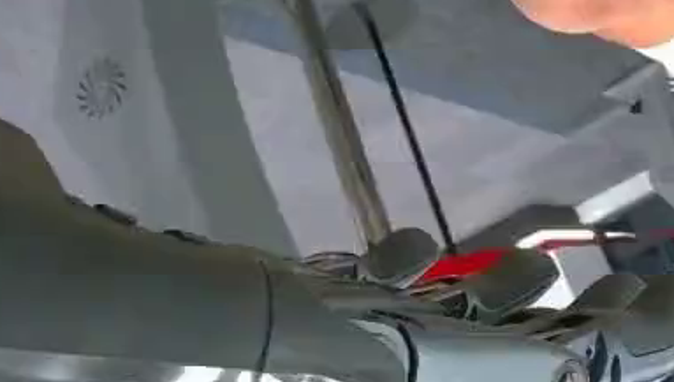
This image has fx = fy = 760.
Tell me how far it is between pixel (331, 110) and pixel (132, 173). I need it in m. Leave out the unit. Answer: 0.47
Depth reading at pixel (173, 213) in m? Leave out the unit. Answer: 1.10
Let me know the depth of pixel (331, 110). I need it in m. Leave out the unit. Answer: 1.51
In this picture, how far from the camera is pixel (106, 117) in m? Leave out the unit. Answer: 1.21
